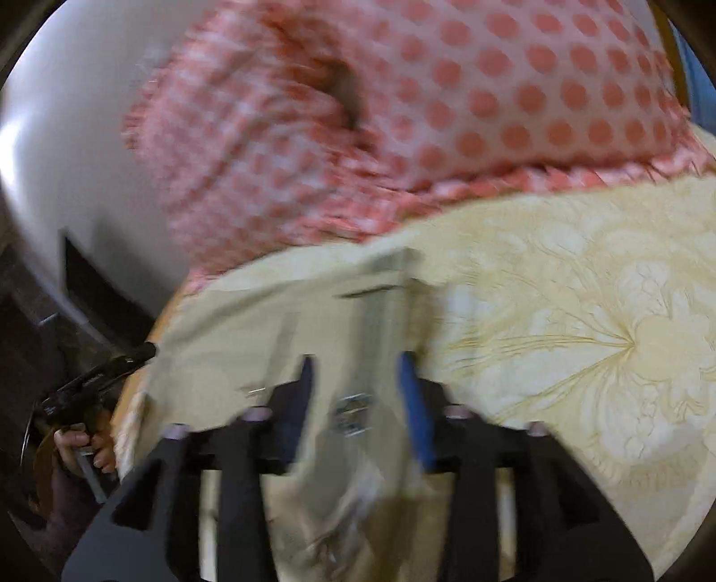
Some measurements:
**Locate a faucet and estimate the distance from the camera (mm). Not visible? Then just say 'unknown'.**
unknown

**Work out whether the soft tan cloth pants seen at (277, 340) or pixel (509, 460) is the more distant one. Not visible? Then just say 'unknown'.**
the soft tan cloth pants seen at (277, 340)

